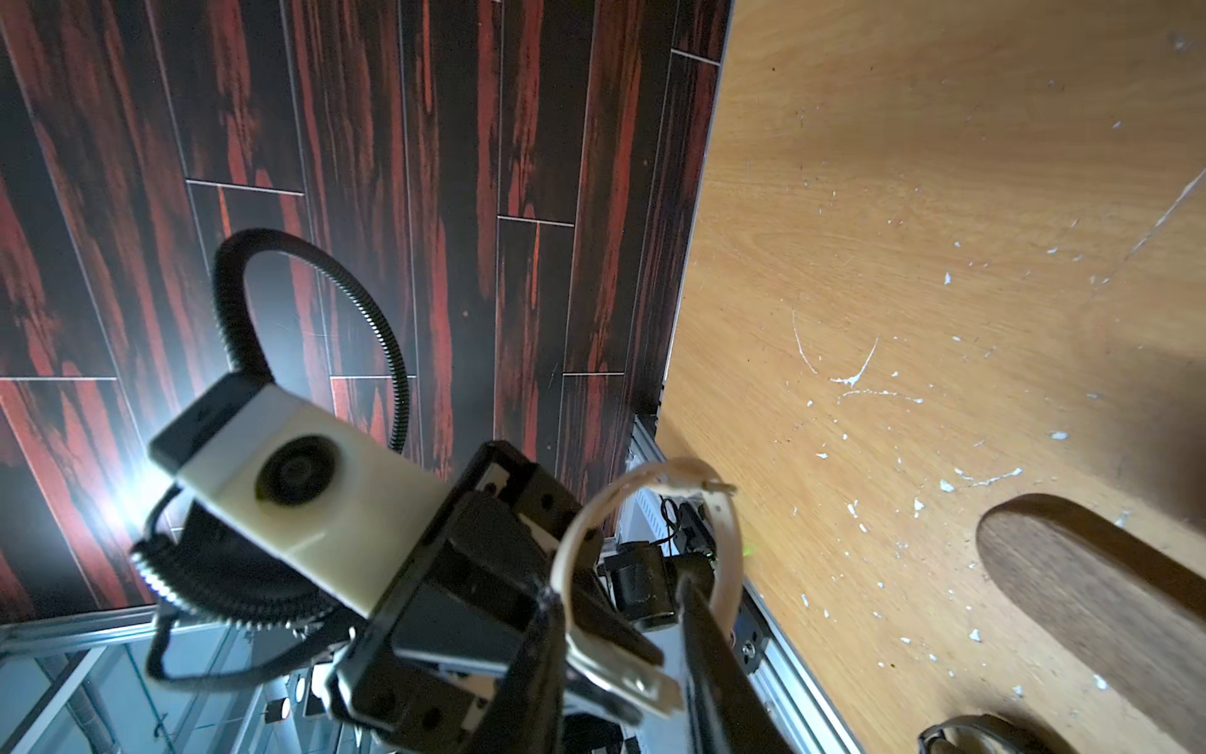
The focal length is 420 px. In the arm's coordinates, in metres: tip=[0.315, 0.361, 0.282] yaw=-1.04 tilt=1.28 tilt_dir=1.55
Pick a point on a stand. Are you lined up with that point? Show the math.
Stand: pixel (1096, 588)
Where the gripper would land if lowered vertically: (1090, 534)
Gap right in the image ≈ 0.001 m
Gap up in the image ≈ -0.018 m
Image right, in the arm's axes = (cos(yaw), sin(yaw)) = (cos(-1.04), sin(-1.04)) = (0.506, -0.862)
Image up, in the arm's axes = (-sin(yaw), cos(yaw)) = (0.862, 0.506)
Move = gap right · image right + gap up · image up = 0.001 · (0.506, -0.862) + (-0.018) · (0.862, 0.506) = (-0.015, -0.010) m
Goal = tip + move = (0.315, 0.361) + (-0.015, -0.010) = (0.300, 0.351) m
Length of the move = √((-0.015)² + (-0.010)²) = 0.018 m
Lined up (within 0.02 m)? 0.018 < 0.02, so yes
